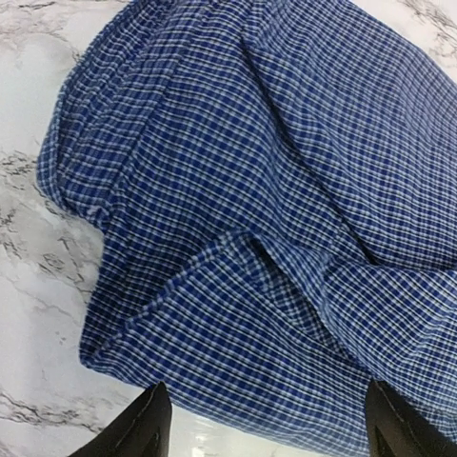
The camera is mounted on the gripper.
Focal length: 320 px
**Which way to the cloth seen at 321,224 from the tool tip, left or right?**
right

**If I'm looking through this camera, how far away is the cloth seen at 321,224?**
0.19 m

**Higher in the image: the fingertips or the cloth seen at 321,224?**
the cloth seen at 321,224

